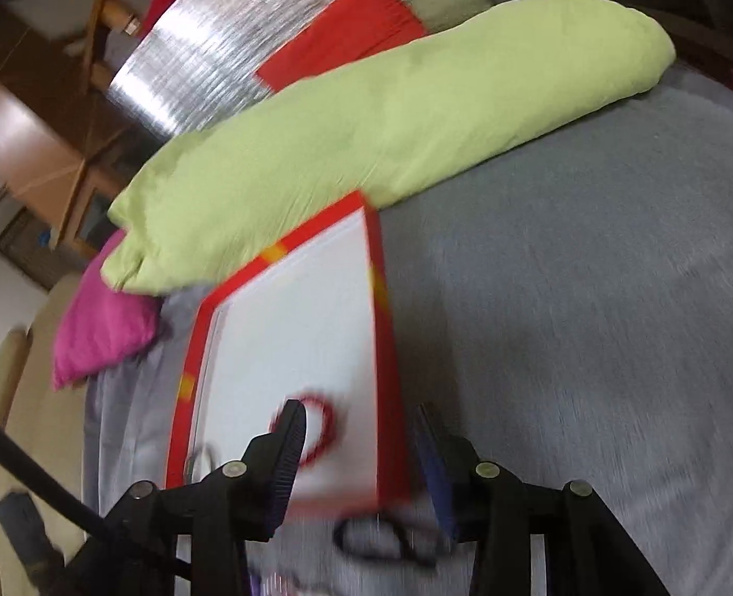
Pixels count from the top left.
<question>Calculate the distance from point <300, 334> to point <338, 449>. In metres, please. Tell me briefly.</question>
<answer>approx 0.113 m</answer>
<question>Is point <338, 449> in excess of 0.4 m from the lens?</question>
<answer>No</answer>
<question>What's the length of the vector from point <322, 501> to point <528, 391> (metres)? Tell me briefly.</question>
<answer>Straight line: 0.138 m.</answer>
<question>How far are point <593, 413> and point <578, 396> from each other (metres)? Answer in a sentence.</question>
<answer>I'd say 0.012 m.</answer>
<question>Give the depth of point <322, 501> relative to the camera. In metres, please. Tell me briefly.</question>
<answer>0.171 m.</answer>
